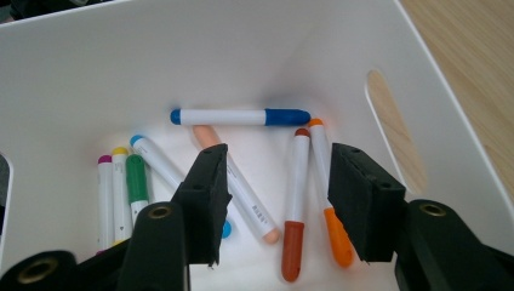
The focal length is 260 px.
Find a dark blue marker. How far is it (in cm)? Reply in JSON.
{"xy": [239, 115], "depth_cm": 26.0}
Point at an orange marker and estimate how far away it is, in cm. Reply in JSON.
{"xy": [337, 239], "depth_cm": 22.1}
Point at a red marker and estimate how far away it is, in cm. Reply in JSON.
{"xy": [295, 200], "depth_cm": 23.8}
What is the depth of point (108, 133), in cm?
24.8
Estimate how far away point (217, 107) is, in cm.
25.8
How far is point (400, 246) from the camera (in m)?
0.07
